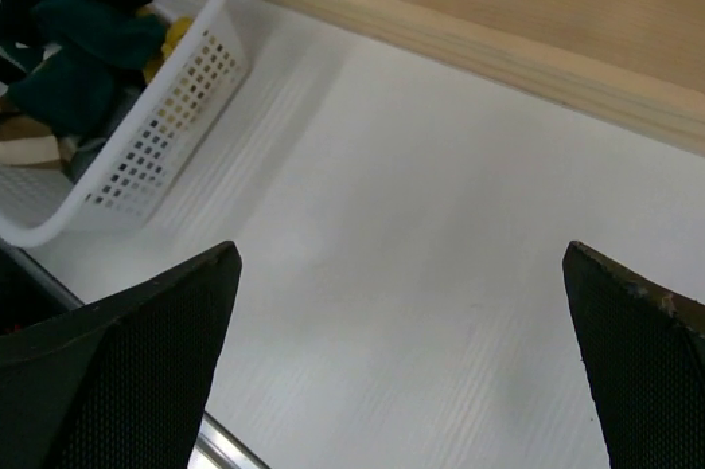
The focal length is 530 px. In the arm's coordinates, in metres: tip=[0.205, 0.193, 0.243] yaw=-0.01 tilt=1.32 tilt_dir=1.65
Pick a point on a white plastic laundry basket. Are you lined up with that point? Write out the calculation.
White plastic laundry basket: at (31, 204)
Spot straight below the gripper: (505, 350)
Error right in the picture ≈ -0.374 m
Error up in the picture ≈ 0.116 m
Picture right, in the arm's axes = (cos(yaw), sin(yaw)) = (cos(-0.01), sin(-0.01)) = (1.000, -0.010)
Picture up, in the arm's axes = (-sin(yaw), cos(yaw)) = (0.010, 1.000)
Move = error right × picture right + error up × picture up = -0.374 × (1.000, -0.010) + 0.116 × (0.010, 1.000) = (-0.373, 0.120) m
Goal = tip + move = (0.205, 0.193) + (-0.373, 0.120) = (-0.168, 0.313) m
Length of the move = √((-0.373)² + 0.120²) = 0.392 m
Lined up (within 0.02 m)? 0.392 ≥ 0.02, so no
